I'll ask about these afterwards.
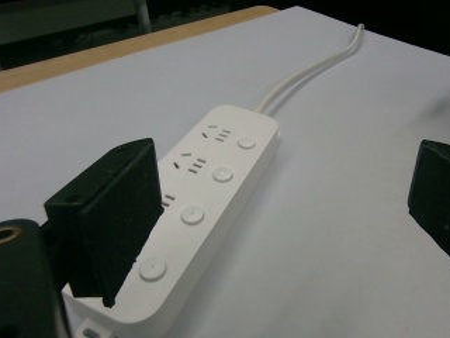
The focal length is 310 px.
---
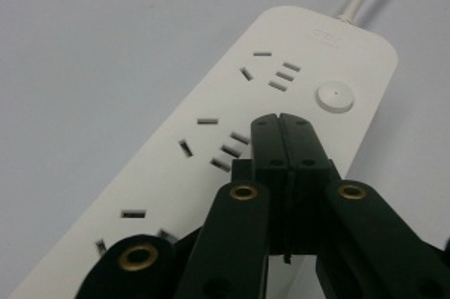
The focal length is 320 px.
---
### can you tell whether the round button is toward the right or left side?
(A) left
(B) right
(B) right

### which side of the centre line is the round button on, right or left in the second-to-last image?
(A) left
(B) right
(A) left

